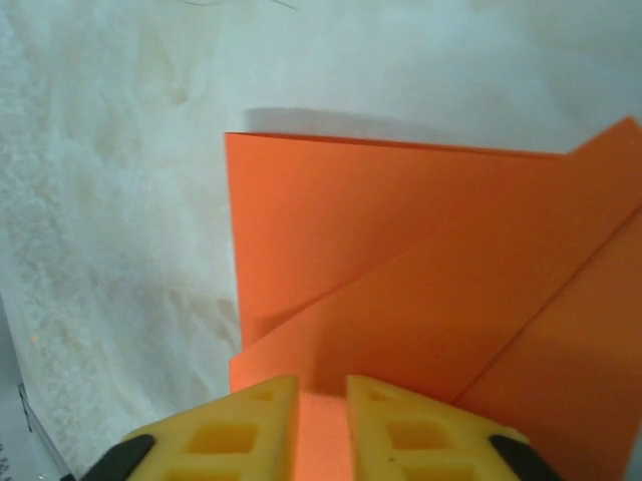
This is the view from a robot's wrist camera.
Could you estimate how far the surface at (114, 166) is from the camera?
16.5 centimetres
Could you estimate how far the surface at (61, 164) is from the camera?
21.2 centimetres
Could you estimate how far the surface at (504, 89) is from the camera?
6.1 centimetres
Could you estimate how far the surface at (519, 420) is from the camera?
6.9 centimetres
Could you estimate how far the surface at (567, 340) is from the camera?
6.1 centimetres
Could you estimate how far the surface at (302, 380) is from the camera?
9.8 centimetres
